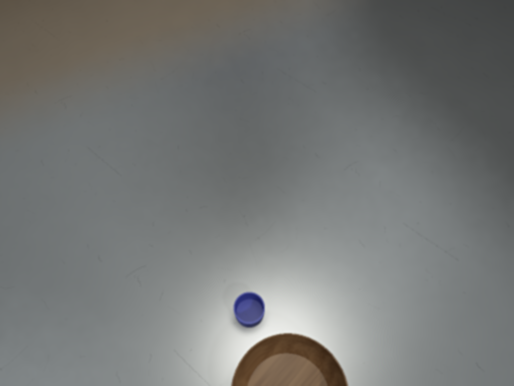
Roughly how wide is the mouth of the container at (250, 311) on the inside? 3.1 cm
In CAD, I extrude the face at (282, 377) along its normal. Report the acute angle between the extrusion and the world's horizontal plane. 90 deg
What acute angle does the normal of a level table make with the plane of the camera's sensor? 59 deg
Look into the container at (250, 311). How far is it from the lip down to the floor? 1.9 cm
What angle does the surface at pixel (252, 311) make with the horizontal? 0 deg
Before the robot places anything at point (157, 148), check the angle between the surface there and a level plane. 0 deg
